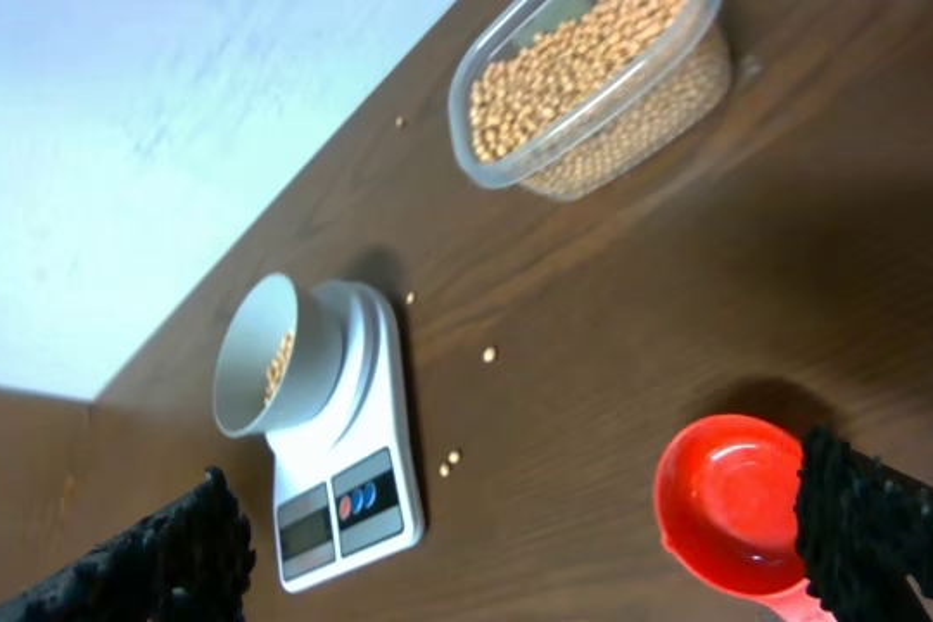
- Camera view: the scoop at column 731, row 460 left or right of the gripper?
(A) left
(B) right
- B
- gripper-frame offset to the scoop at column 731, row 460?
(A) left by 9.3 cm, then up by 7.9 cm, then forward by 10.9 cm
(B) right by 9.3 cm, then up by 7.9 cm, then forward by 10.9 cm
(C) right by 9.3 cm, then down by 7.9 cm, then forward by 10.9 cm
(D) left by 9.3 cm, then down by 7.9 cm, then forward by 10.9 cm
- C
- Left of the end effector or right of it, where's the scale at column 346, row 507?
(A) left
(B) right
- A
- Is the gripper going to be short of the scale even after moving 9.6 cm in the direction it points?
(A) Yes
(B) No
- A
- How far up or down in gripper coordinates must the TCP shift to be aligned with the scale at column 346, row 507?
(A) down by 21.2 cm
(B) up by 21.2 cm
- A
